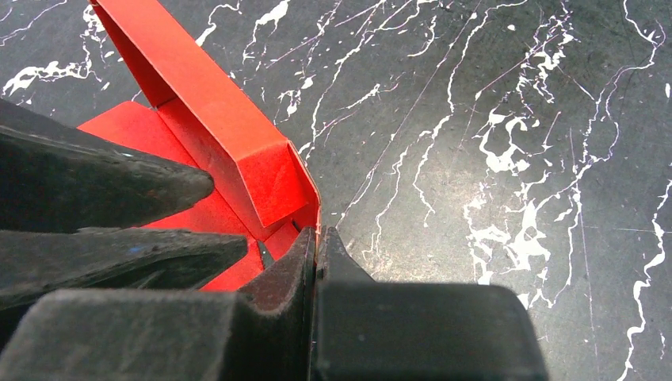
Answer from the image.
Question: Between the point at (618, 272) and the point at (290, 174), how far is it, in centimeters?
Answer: 18.3 centimeters.

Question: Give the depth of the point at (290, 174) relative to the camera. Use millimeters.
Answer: 135 millimeters.

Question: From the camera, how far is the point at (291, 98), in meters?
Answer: 0.231 meters.

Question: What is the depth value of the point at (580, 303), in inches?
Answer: 7.0 inches.

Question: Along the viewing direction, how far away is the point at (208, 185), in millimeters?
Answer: 141 millimeters.

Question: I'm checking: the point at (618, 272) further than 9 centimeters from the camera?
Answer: Yes.

